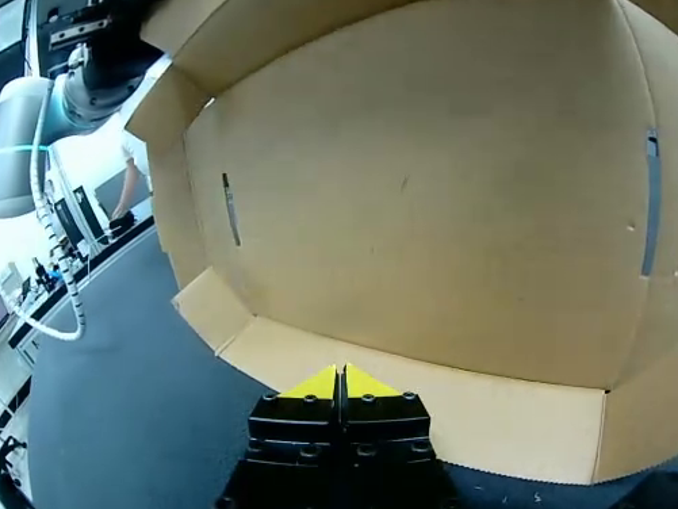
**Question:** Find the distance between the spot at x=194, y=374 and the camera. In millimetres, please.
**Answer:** approx. 139mm

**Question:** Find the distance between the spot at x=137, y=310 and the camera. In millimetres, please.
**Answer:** approx. 236mm

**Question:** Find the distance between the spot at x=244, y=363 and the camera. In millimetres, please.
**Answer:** approx. 140mm

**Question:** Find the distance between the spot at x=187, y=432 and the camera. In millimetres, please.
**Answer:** approx. 104mm

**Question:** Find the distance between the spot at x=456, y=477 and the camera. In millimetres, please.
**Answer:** approx. 65mm

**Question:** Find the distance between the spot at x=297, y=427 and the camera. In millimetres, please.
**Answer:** approx. 69mm

